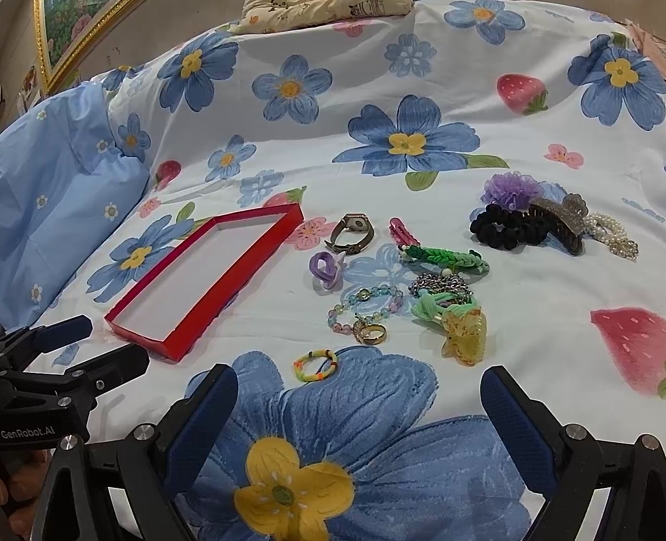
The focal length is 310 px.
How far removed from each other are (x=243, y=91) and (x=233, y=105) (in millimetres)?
44

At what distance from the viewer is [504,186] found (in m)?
0.349

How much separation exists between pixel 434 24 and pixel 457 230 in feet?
1.690

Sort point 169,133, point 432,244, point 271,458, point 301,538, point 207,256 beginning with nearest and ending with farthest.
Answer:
point 301,538 < point 271,458 < point 432,244 < point 207,256 < point 169,133

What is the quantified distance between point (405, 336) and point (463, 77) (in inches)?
22.96

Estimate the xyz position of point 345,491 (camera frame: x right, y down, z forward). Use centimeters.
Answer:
(0.5, 12.8, 14.6)

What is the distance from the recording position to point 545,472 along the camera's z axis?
54 millimetres

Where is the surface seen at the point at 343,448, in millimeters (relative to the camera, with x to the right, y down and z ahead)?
(4, 104, 159)

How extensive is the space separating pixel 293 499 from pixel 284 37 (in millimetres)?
786

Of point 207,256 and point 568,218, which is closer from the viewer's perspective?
point 568,218

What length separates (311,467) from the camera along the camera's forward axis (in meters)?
0.157

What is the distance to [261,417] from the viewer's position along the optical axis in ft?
0.612

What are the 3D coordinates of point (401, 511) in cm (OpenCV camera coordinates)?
(3.5, 13.4, 12.9)

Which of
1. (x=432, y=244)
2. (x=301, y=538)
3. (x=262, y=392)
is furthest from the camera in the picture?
(x=432, y=244)

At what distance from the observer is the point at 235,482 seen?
0.157 metres

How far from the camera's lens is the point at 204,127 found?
692 mm

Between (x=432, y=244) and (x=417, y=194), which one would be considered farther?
(x=417, y=194)

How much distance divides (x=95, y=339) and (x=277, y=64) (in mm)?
651

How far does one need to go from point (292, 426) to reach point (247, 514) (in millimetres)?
69

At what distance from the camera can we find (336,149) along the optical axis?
2.030 ft

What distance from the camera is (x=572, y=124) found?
42.5 cm

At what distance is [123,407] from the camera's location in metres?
0.216
